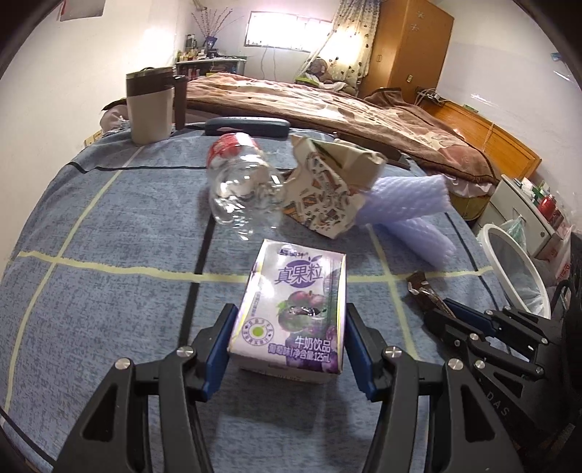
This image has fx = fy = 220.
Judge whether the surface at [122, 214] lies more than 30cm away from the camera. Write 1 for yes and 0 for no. 0
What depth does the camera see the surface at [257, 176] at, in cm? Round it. Around 16cm
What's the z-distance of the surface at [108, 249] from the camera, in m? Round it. Around 0.15m
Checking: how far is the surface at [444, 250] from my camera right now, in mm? Around 174mm
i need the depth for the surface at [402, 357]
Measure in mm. Around 70mm
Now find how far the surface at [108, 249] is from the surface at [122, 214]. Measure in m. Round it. Around 0.04m
